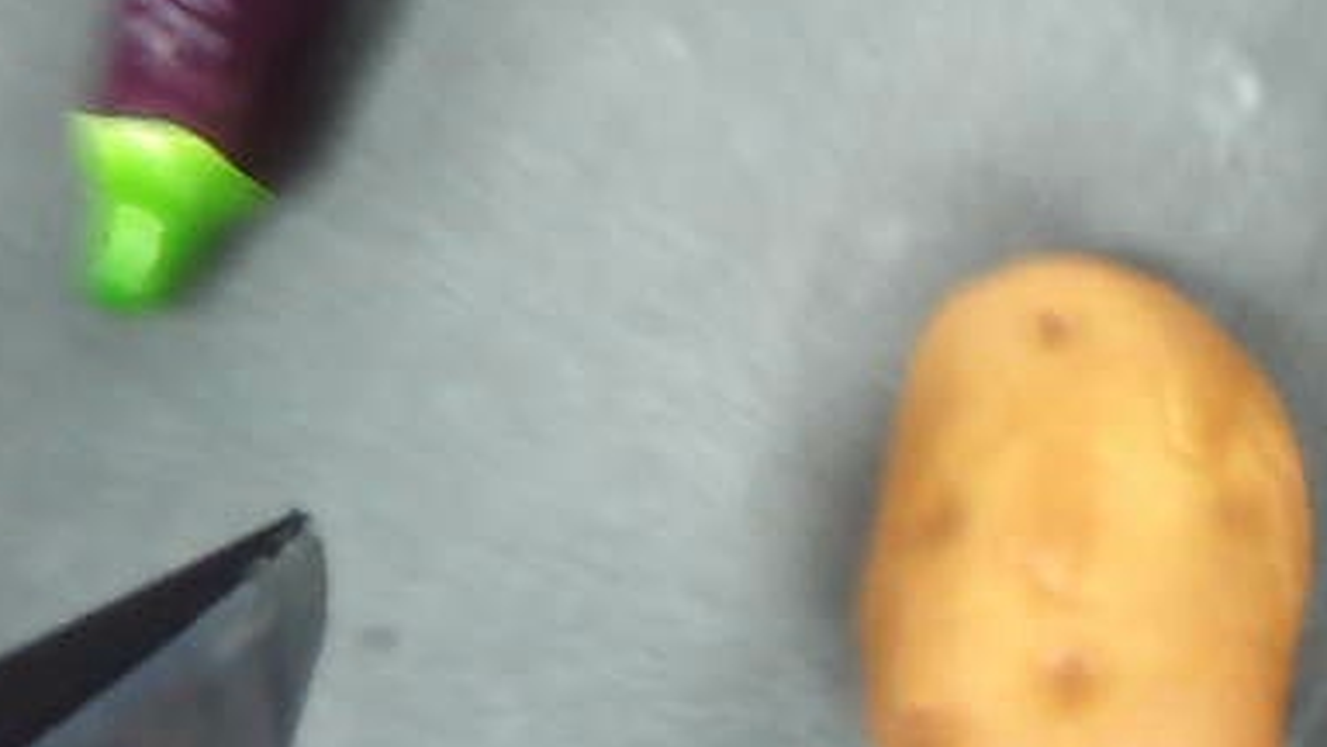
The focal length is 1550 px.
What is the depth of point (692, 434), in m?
0.258
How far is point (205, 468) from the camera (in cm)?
25.6
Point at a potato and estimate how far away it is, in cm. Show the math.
Position in the image: (1093, 527)
Opposite edges: (871, 560), (1297, 631)
Size in pixels = sqrt((1297 - 871)^2 + (631 - 560)^2) = 432 px
Real size: about 5.8 cm
Depth = focal length * real size / size in pixels = 1550 * 5.8 / 432 = 20.8 cm
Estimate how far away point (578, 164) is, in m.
0.274
